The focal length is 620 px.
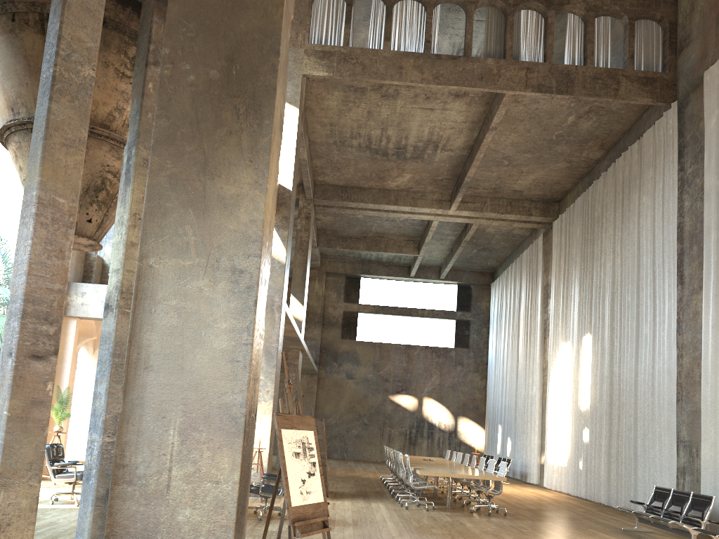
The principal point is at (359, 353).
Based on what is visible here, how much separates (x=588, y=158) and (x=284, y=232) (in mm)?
9558

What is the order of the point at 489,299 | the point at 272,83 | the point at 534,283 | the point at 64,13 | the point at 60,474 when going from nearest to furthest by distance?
the point at 64,13 → the point at 272,83 → the point at 60,474 → the point at 534,283 → the point at 489,299

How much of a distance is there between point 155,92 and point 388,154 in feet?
38.3

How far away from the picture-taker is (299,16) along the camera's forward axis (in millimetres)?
13182

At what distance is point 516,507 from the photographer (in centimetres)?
1360

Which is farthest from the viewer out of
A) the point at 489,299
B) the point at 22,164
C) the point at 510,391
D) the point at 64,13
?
the point at 489,299

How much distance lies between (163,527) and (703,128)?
12.3m

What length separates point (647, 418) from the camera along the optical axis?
12984 mm

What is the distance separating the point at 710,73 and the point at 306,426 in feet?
35.9

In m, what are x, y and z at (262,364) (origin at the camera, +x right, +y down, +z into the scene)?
(-1.93, 0.23, 12.26)

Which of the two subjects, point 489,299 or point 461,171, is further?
point 489,299

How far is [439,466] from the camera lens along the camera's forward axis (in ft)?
44.9

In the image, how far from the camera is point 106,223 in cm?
833

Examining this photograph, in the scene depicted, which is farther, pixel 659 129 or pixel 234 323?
pixel 659 129

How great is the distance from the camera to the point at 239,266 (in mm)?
5492

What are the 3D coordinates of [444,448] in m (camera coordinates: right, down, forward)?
(3.95, 4.44, 28.78)

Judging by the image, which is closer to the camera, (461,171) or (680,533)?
(680,533)

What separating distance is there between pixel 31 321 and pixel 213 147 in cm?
222

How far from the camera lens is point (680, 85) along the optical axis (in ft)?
42.8

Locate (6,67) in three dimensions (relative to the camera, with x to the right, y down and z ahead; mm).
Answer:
(-4252, -3447, 7437)

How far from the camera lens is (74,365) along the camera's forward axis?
13717 millimetres

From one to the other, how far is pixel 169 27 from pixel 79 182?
6.20ft

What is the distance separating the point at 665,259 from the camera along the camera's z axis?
12.8m
